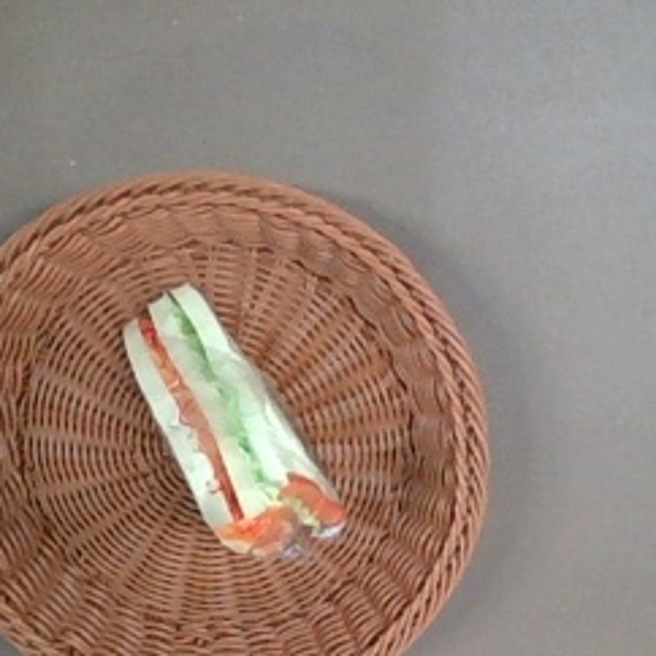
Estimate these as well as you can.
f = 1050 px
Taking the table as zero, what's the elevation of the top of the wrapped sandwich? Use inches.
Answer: Approximately 5 in.
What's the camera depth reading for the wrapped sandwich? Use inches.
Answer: Approximately 19 in.
